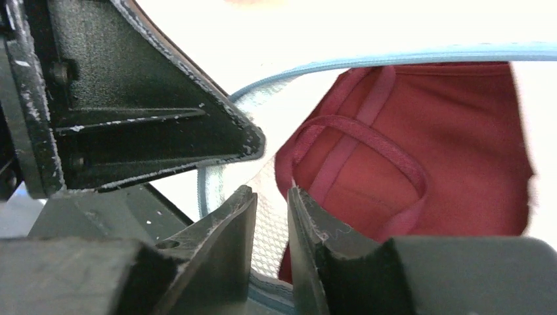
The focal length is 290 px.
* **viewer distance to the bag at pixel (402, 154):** 20 centimeters
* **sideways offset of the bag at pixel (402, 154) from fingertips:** 9 centimeters to the right
